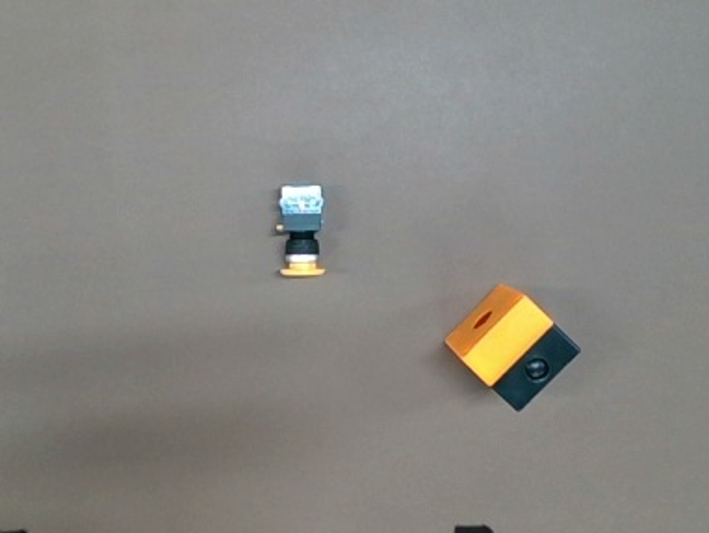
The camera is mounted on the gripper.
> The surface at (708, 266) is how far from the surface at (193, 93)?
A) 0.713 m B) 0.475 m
B) 0.475 m
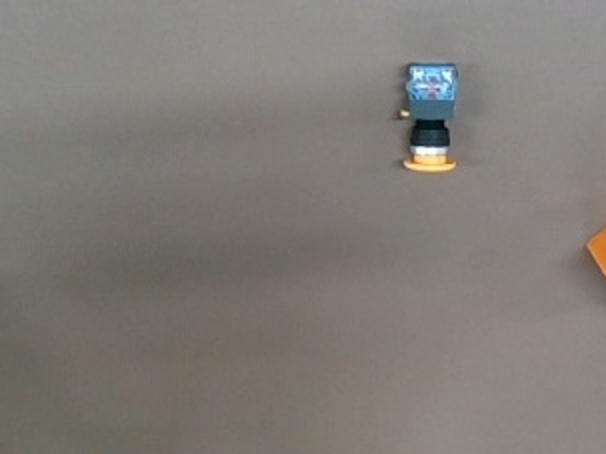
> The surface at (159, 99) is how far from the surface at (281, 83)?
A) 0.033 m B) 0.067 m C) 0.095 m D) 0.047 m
C) 0.095 m
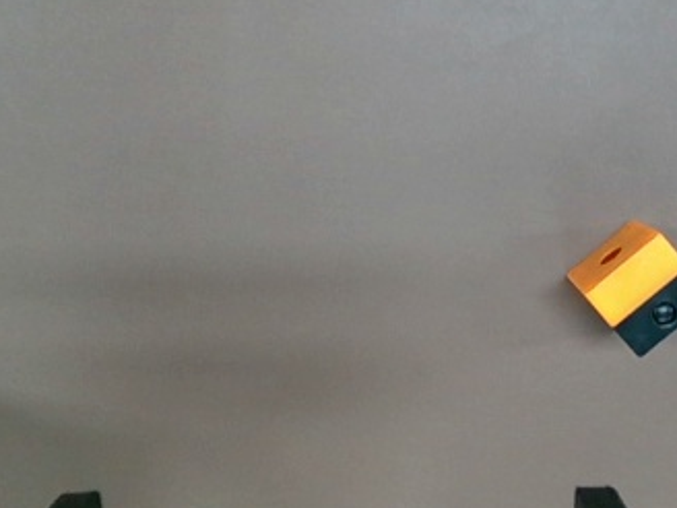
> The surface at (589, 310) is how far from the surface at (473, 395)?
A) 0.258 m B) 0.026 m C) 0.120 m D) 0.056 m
C) 0.120 m
